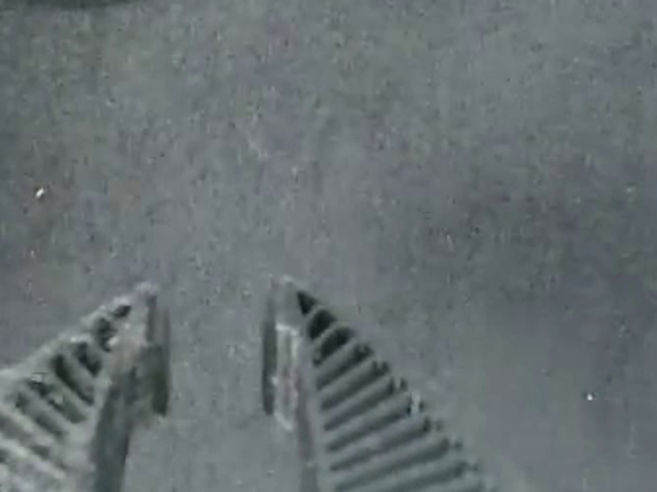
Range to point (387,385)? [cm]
Maybe 10.9 centimetres.
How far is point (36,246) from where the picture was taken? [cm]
That's 19.6 centimetres.
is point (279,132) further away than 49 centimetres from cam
no
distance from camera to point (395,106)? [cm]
Estimated at 20.1 centimetres.
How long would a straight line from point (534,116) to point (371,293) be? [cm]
Around 5.3 centimetres.
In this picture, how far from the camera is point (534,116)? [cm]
Its depth is about 20.2 centimetres.
